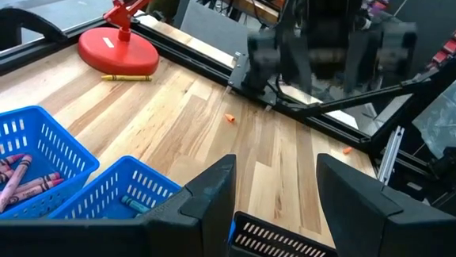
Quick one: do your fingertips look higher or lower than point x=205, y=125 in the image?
lower
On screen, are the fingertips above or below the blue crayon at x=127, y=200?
above
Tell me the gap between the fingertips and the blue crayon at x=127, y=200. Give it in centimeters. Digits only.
27.3
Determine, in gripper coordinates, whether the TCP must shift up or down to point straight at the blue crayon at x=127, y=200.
down
